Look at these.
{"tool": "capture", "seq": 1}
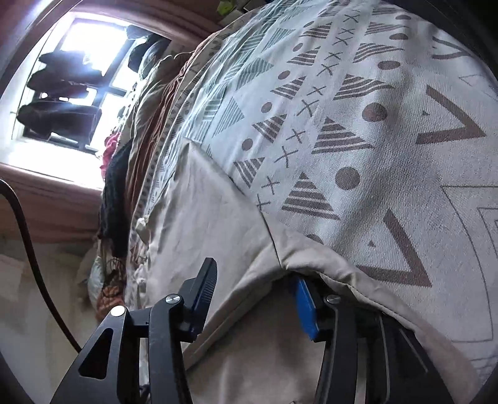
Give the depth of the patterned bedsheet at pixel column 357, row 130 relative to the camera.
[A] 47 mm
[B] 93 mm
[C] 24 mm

[B] 93 mm

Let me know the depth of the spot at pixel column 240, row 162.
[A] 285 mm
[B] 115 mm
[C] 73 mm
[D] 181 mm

[D] 181 mm

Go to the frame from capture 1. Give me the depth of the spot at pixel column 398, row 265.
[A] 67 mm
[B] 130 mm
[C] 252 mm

[A] 67 mm

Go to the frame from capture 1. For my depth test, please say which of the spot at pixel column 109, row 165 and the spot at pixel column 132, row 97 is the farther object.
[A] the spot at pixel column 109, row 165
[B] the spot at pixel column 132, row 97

[B] the spot at pixel column 132, row 97

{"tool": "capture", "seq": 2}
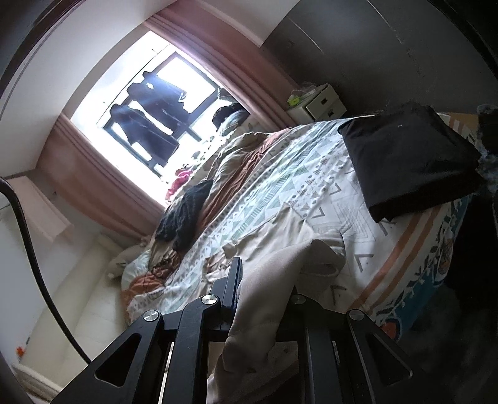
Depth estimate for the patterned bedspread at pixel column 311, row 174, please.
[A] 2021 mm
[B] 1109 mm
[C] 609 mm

[C] 609 mm

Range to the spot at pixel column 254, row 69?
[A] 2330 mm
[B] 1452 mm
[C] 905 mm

[B] 1452 mm

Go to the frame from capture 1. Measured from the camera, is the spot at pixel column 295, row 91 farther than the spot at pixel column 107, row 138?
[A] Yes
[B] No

[B] No

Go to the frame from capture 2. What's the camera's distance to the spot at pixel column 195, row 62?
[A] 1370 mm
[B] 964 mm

[A] 1370 mm

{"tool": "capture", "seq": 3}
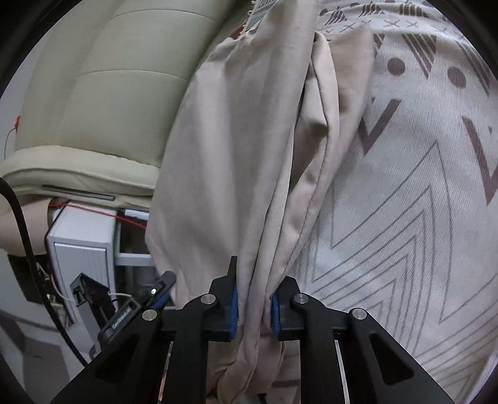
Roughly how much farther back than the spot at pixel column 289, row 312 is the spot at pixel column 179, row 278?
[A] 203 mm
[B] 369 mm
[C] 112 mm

[C] 112 mm

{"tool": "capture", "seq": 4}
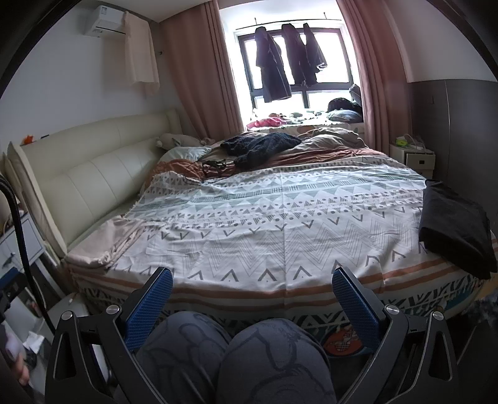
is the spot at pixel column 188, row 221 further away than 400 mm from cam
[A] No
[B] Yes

[B] Yes

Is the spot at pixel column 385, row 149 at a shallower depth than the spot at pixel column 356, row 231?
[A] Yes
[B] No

[B] No

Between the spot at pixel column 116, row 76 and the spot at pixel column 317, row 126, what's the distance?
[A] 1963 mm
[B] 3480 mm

[A] 1963 mm

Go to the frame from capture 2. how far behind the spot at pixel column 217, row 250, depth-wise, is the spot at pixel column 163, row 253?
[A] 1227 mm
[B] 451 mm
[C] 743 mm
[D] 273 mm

[B] 451 mm

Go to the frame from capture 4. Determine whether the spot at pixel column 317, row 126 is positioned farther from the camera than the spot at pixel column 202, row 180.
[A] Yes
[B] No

[A] Yes

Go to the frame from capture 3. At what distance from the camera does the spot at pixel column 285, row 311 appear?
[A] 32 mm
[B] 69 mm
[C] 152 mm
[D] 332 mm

[B] 69 mm

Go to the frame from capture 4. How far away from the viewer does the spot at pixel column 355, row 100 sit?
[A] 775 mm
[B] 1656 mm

[B] 1656 mm

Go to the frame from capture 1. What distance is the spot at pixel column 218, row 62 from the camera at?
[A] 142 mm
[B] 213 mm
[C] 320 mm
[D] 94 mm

[C] 320 mm

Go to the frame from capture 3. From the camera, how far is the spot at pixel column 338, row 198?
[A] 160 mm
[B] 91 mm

[B] 91 mm

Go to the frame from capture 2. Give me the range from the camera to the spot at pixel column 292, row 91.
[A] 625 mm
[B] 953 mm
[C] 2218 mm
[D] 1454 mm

[D] 1454 mm

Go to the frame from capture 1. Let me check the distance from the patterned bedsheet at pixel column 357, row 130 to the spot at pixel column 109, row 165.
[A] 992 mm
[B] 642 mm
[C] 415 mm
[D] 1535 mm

[A] 992 mm

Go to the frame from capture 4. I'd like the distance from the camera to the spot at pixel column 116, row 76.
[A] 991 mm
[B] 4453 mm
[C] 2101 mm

[A] 991 mm

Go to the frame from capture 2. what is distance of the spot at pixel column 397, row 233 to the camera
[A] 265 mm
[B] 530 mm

[A] 265 mm

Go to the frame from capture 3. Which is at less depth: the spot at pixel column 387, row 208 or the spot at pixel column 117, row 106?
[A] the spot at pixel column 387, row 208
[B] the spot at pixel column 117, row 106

[A] the spot at pixel column 387, row 208

